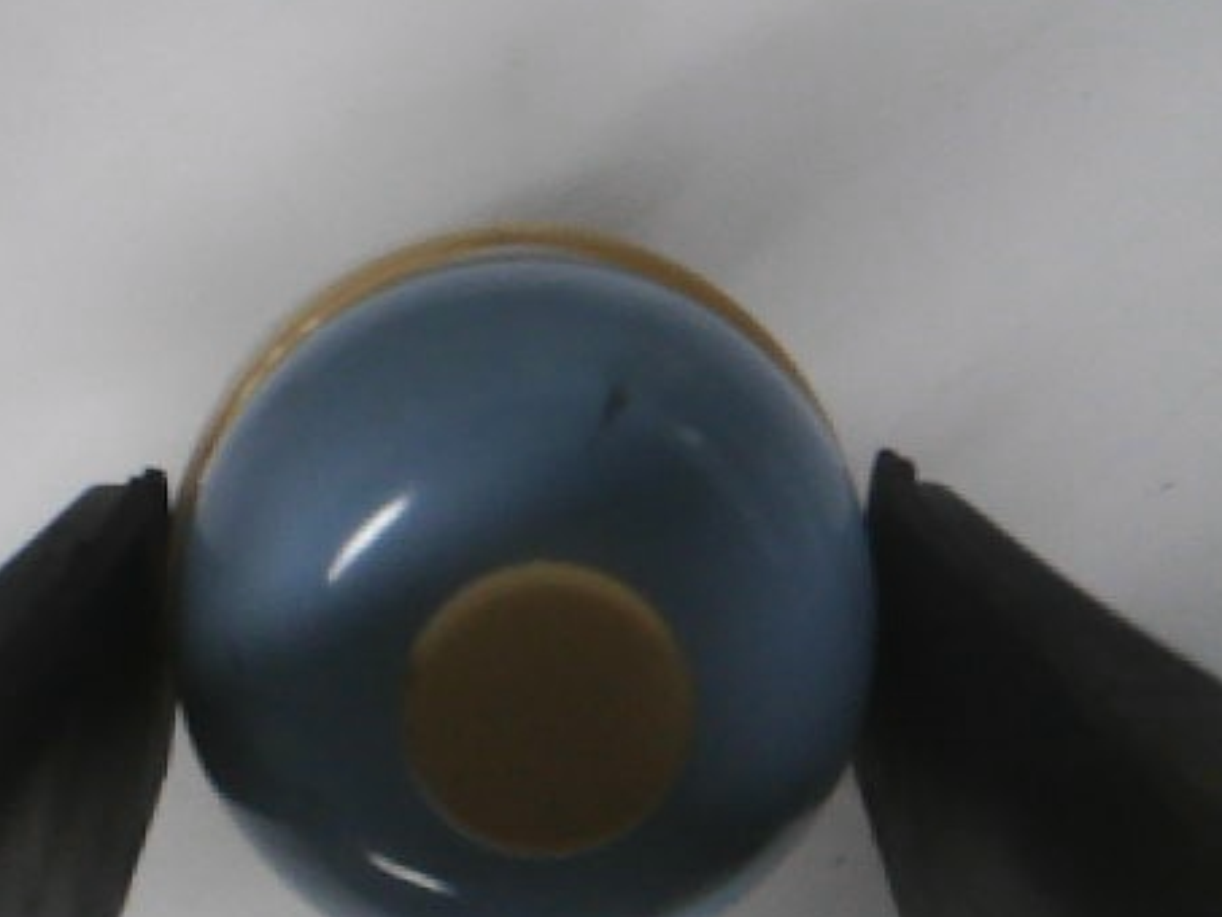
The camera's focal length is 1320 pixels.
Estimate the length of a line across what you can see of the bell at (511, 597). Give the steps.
True span ≈ 5.1 cm
Endpoints: (176, 628), (869, 565)
Apparent span = sqrt((869 - 176)^2 + (628 - 565)^2) = 696 px
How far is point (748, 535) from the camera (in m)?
0.091
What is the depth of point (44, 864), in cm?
8.8
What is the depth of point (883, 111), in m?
0.181
